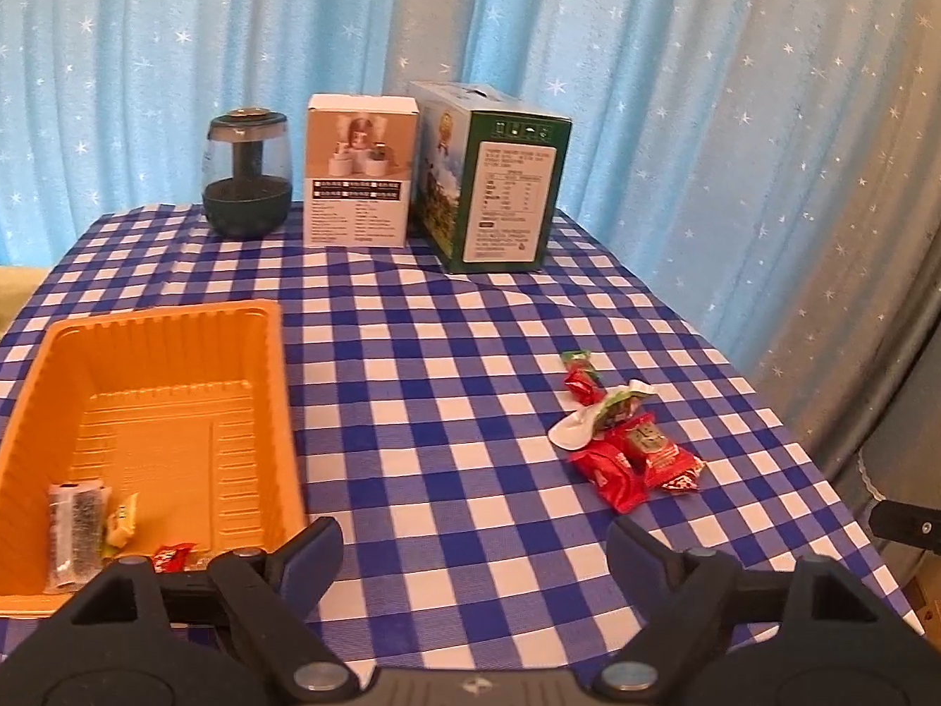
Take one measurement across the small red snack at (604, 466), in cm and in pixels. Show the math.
True size ≈ 6.2 cm
Opposite edges: (586, 446), (639, 504)
Size in pixels = √((639 - 586)² + (504 - 446)²) = 79 px
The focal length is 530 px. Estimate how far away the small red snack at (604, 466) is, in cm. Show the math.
Depth = focal length × true size / size in pixels = 530 × 6.2 / 79 = 41.6 cm
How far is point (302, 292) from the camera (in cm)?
54.8
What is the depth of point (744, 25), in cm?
66.1
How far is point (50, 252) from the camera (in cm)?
92.3
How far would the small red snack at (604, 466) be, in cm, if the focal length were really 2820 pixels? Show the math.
Depth = focal length × true size / size in pixels = 2820 × 6.2 / 79 = 221.3 cm
